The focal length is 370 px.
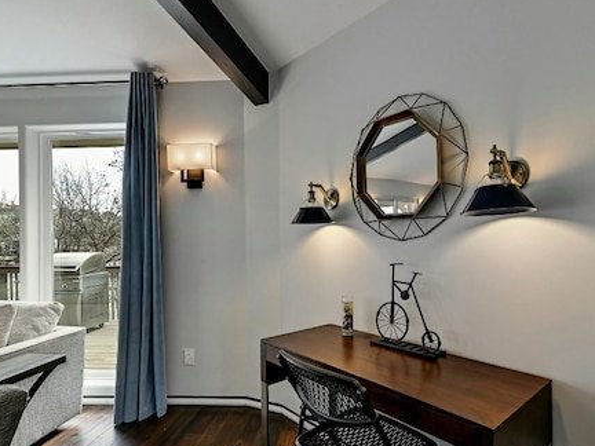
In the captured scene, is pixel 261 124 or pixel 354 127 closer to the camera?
pixel 354 127

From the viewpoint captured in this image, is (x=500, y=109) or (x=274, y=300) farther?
(x=274, y=300)

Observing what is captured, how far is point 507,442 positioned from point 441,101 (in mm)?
1362

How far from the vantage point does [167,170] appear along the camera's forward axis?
295cm

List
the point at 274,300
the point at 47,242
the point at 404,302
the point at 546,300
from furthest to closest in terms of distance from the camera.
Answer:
the point at 47,242, the point at 274,300, the point at 404,302, the point at 546,300

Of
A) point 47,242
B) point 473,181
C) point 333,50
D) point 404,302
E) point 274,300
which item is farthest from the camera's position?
point 47,242

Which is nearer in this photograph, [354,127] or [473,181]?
[473,181]

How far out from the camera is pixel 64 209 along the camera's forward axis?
3.21 metres

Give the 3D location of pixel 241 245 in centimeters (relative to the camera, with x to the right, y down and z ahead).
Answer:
(-41, 17, 286)

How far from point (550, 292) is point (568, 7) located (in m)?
1.02

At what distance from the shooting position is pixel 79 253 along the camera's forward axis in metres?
3.18

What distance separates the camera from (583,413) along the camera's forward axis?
46.1 inches

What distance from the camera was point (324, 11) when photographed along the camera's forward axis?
206 centimetres

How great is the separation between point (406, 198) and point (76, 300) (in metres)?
2.80

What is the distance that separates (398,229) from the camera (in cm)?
185

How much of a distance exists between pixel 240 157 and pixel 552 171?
211cm

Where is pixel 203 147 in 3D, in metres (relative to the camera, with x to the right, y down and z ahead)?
(-0.67, -0.54, 2.81)

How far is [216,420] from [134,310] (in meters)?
0.96

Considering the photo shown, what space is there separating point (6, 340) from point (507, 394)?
9.38ft

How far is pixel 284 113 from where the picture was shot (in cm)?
264

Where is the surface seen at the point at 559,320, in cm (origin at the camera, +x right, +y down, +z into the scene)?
(95, 35, 124)

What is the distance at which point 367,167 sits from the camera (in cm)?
200

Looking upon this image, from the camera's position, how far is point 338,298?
2.19m
